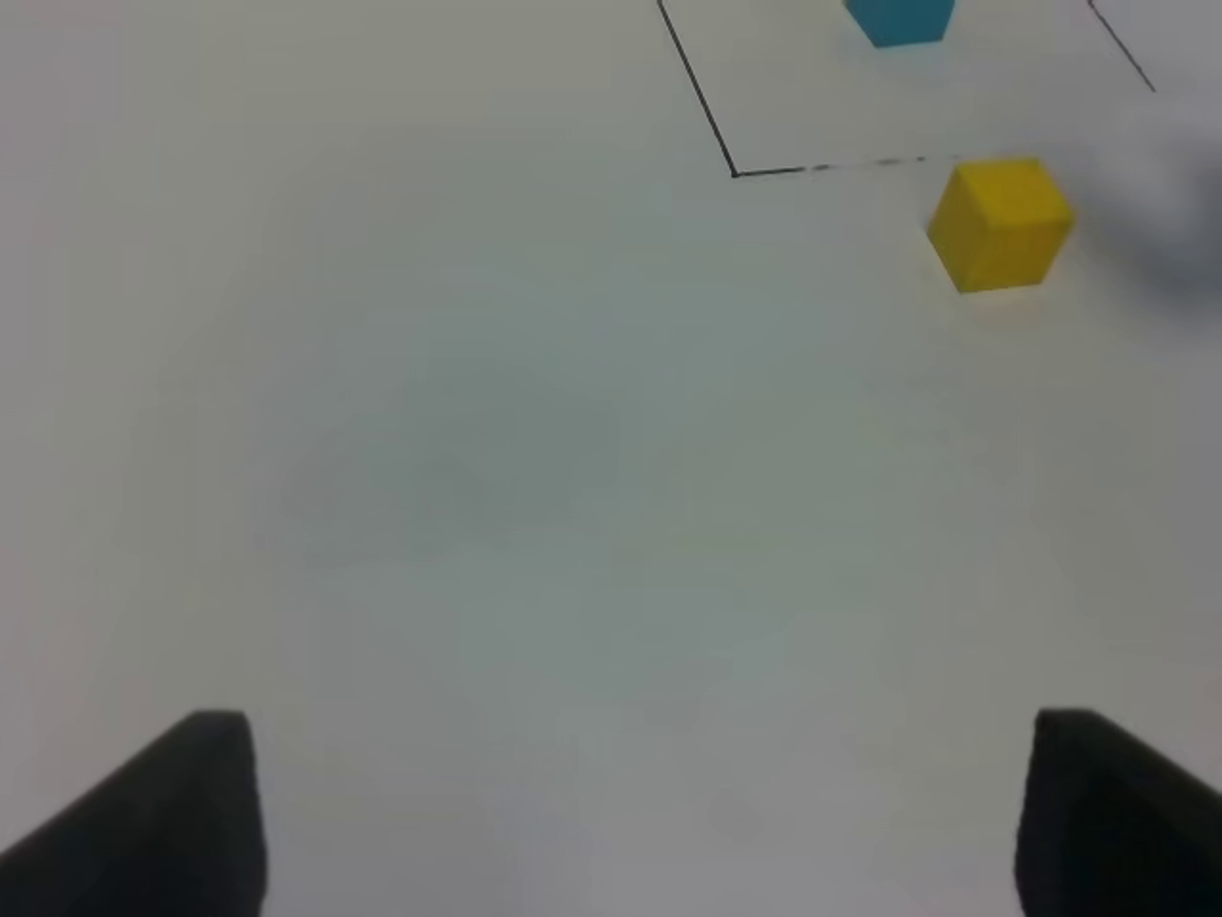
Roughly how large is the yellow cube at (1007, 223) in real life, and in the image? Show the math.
Real size ≈ 6.0 cm
Endpoints: (928, 229), (1071, 220)
Size in the image = √((1071 − 928)² + (229 − 220)²) = 143 px
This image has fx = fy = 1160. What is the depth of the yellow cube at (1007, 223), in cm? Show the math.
Depth = focal length × real size / size in the image = 1160 × 6.0 / 143 = 48.7 cm
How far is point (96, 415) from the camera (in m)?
0.432
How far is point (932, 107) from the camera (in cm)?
57.8
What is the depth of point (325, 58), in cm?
56.4
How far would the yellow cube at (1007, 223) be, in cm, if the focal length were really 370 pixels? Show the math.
Depth = focal length × real size / size in the image = 370 × 6.0 / 143 = 15.5 cm
